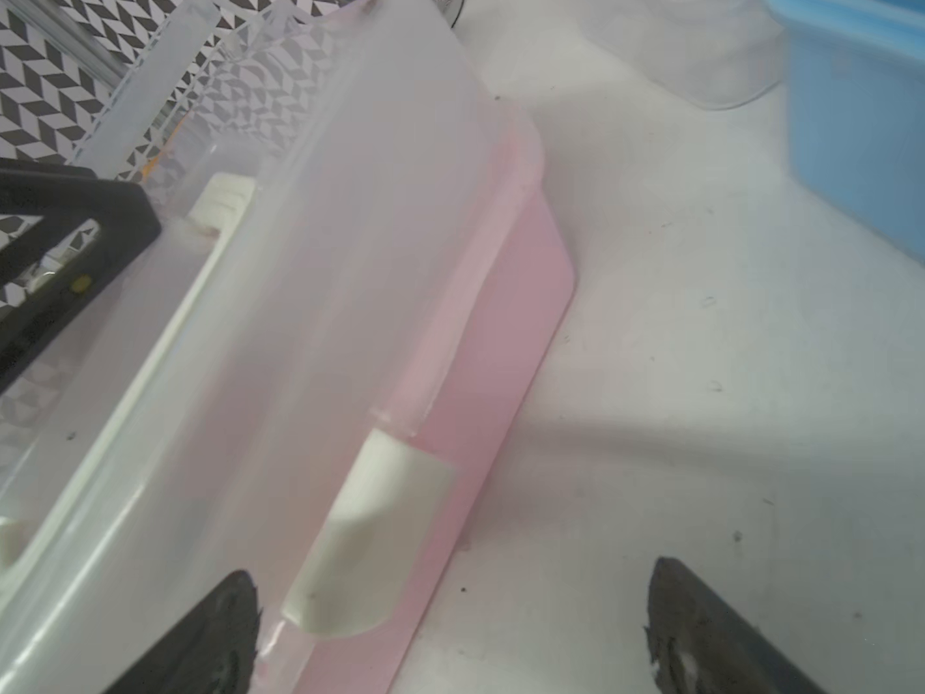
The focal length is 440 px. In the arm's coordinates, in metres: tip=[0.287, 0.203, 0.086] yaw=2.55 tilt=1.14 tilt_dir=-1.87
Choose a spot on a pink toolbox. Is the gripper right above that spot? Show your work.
Pink toolbox: pixel (191, 551)
Where the gripper would land: (544, 612)
Gap right in the image ~ -0.046 m
Gap up in the image ~ 0.006 m
Image right, in the arm's axes = (cos(yaw), sin(yaw)) = (cos(2.55), sin(2.55)) = (-0.830, 0.558)
Image up, in the arm's axes = (-sin(yaw), cos(yaw)) = (-0.558, -0.830)
Move = gap right * image right + gap up * image up = -0.046 * (-0.830, 0.558) + 0.006 * (-0.558, -0.830) = (0.035, -0.031) m
Goal = tip + move = (0.287, 0.203) + (0.035, -0.031) = (0.322, 0.172) m
Distance to move = sqrt(0.035**2 + (-0.031)**2) = 0.047 m
Lined up (within 0.02 m)? 0.047 >= 0.02, so no
